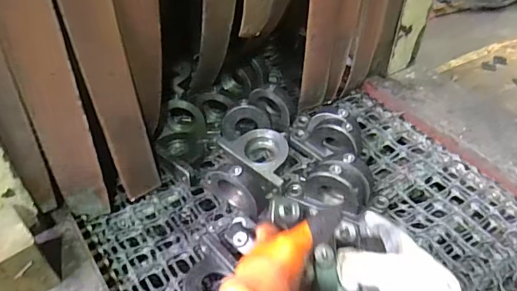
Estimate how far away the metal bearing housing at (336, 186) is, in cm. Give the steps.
Opposite edges: (307, 172), (373, 194)
Real span ~ 11.1 cm
Span in pixels = sqrt((373 - 307)**2 + (194 - 172)**2) = 70 px
Focal length ~ 430 px
Depth = focal length * real span / span in pixels = 430 * 11.1 / 70 = 68.2 cm
